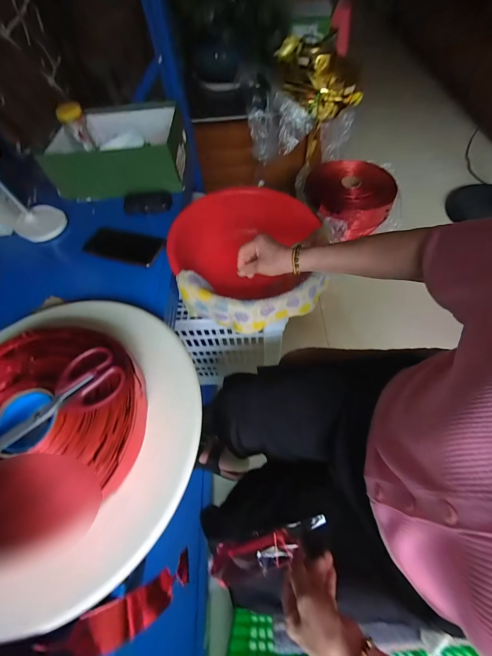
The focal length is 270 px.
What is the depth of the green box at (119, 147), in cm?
65.9
